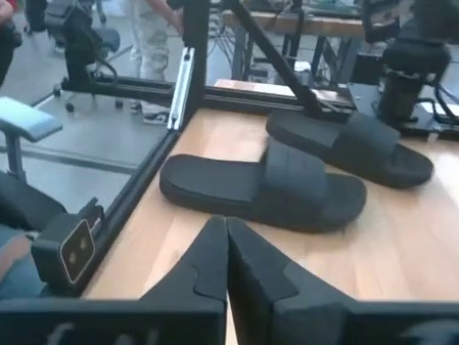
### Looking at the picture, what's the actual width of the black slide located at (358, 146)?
7.9 centimeters

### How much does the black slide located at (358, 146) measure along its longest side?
It measures roughly 24.0 centimeters.

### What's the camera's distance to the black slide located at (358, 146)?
It's 44.0 centimeters away.

